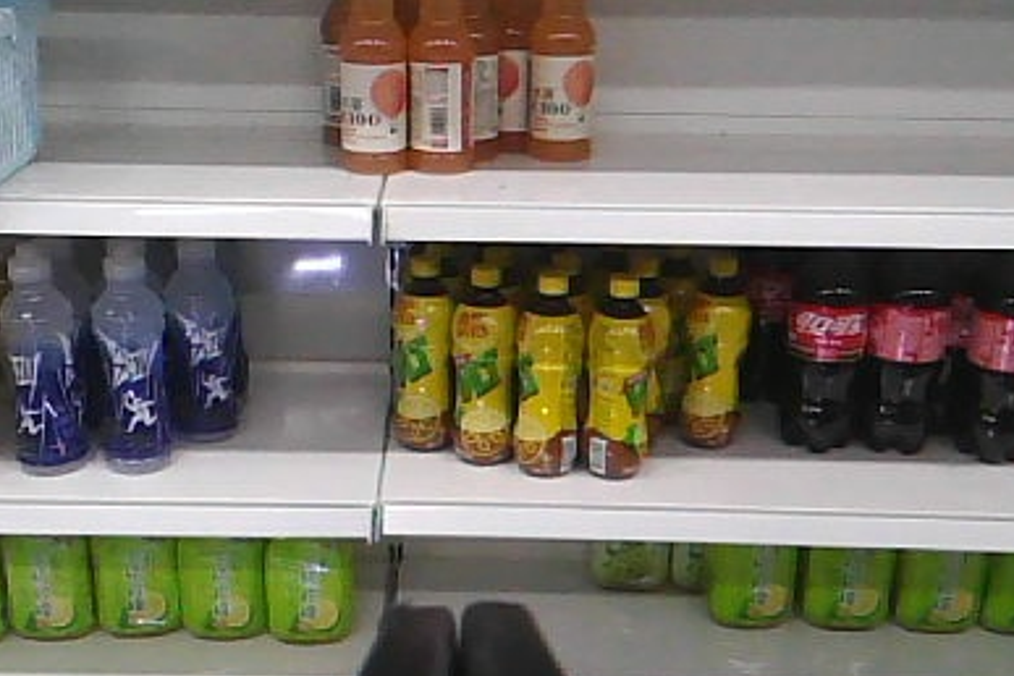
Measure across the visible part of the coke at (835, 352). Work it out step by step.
True span ≈ 7.3 cm
Endpoints: (790, 349), (863, 354)
Span in pixels = √((863 - 790)² + (354 - 349)²) = 73 px
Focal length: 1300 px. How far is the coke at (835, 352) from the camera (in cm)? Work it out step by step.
Depth = focal length × true span / span in pixels = 1300 × 7.3 / 73 = 130.0 cm
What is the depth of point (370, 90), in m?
1.213
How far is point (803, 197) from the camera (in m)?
1.177
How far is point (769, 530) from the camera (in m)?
1.246
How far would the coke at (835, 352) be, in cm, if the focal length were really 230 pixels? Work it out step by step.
Depth = focal length × true span / span in pixels = 230 × 7.3 / 73 = 23.0 cm
